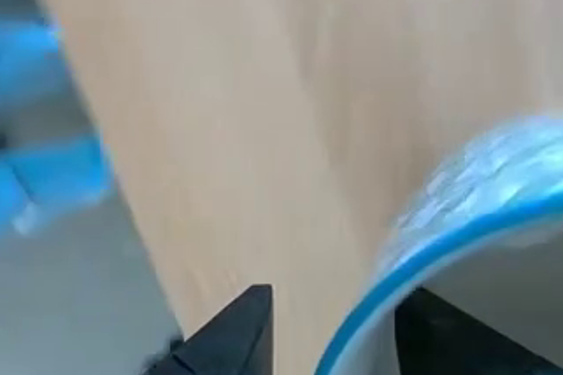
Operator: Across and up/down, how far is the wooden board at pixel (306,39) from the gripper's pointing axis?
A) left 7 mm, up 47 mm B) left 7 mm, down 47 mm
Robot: A
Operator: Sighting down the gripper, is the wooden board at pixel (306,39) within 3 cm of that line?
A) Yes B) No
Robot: B
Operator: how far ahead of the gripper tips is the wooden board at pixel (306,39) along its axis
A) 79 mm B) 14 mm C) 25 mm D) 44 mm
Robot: A
